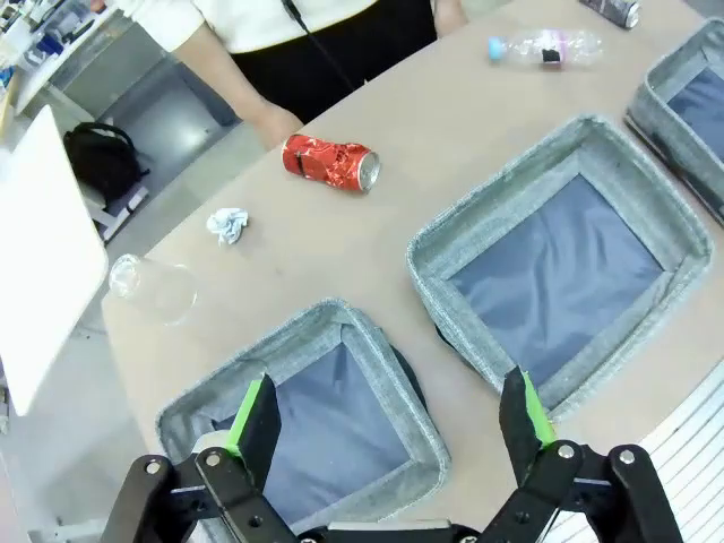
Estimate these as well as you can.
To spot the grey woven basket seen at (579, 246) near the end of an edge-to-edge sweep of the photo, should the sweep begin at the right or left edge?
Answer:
Left.
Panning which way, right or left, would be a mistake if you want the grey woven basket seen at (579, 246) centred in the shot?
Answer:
Left.
